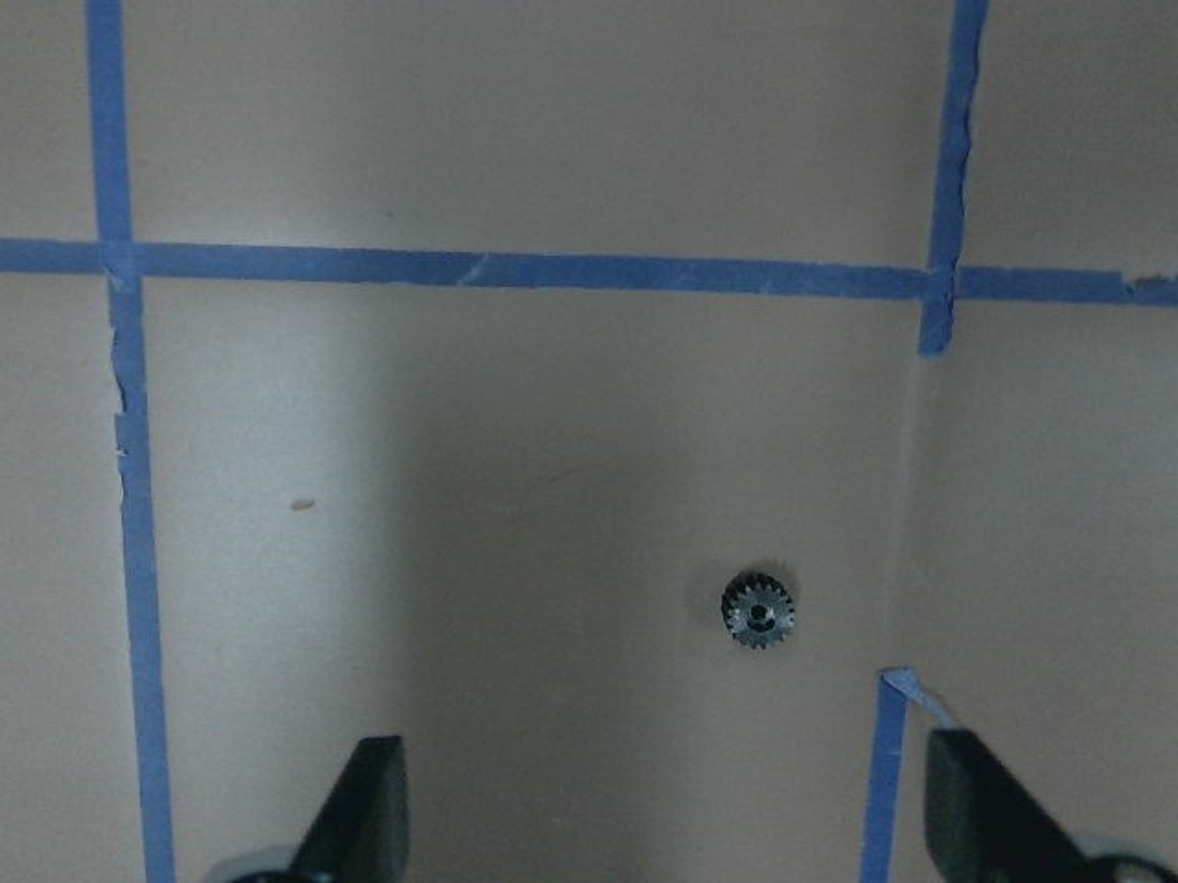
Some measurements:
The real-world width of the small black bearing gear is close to 2.2 cm.
